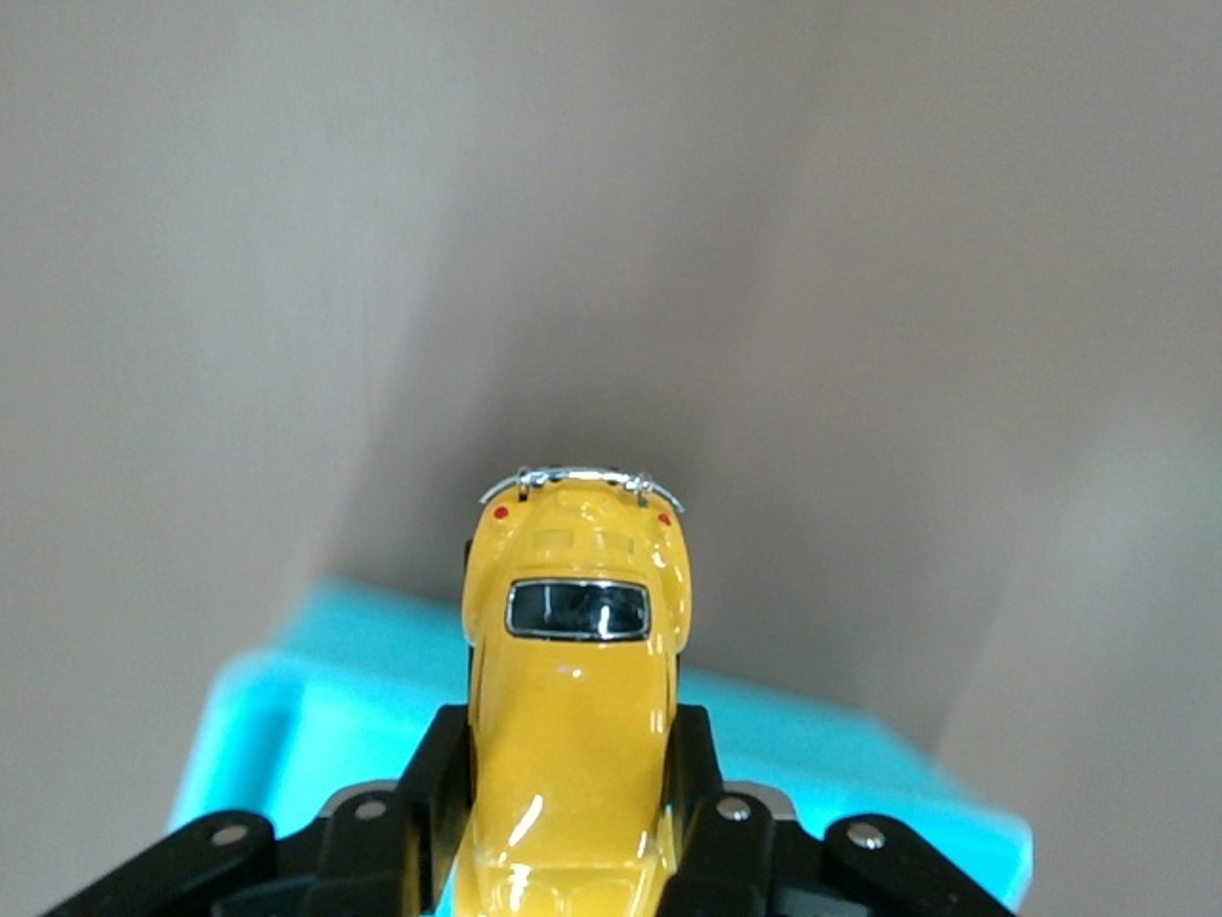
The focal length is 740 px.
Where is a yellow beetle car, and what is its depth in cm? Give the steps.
Position in the image: (579, 577)
Edges: (470, 690), (674, 696)
Apparent span = sqrt((674 - 470)^2 + (696 - 690)^2) = 204 px
Physical span: about 4.1 cm
Distance = focal length * physical span / apparent span = 740 * 4.1 / 204 = 14.9 cm
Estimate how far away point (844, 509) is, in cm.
36.0
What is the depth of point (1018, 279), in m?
0.36
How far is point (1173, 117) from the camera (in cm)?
35.9
